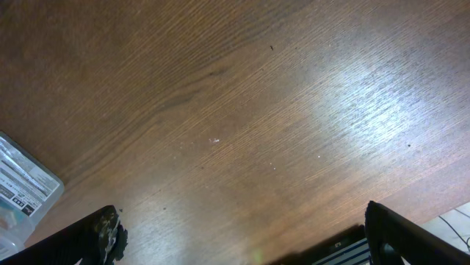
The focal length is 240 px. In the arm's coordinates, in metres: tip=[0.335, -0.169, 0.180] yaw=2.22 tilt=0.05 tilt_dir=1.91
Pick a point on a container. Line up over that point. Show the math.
Container: at (31, 187)
Where the gripper would land: (226, 90)
Gap right in the picture ≈ -0.222 m
Gap up in the picture ≈ -0.099 m
Picture right, in the arm's axes = (cos(yaw), sin(yaw)) = (cos(2.22), sin(2.22)) = (-0.605, 0.797)
Picture up, in the arm's axes = (-sin(yaw), cos(yaw)) = (-0.797, -0.605)
Move = gap right × picture right + gap up × picture up = -0.222 × (-0.605, 0.797) + (-0.099) × (-0.797, -0.605) = (0.213, -0.117) m
Target = tip + move = (0.335, -0.169) + (0.213, -0.117) = (0.548, -0.286) m
Distance to move = √(0.213² + (-0.117)²) = 0.243 m
Lined up before moving (within 0.02 m)? 0.243 ≥ 0.02, so no
